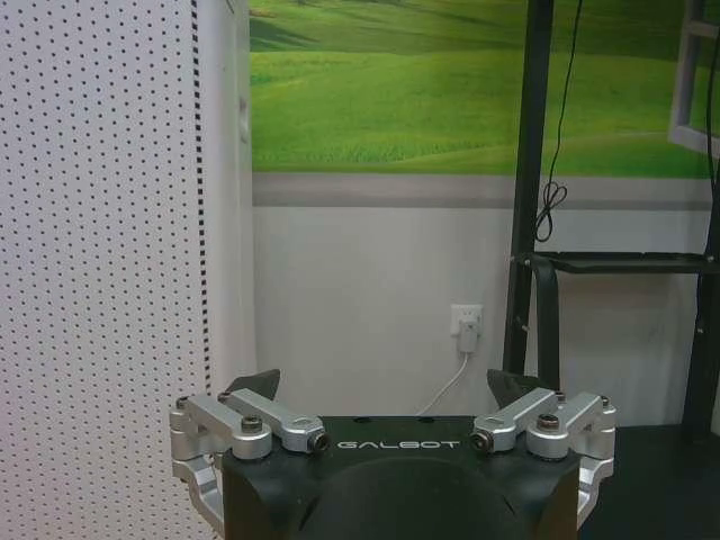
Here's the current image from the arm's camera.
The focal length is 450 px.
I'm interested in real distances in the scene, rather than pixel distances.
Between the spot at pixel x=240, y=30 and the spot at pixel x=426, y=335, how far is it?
81.7cm
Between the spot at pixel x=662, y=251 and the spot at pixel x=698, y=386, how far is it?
36.2cm
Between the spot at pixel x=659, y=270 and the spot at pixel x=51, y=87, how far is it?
106.7cm
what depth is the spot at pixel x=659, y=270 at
88.6cm
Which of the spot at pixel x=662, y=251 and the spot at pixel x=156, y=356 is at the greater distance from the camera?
the spot at pixel x=662, y=251
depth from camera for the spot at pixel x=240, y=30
72.7cm
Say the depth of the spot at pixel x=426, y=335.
118.6cm
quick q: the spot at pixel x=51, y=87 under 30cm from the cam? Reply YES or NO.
NO
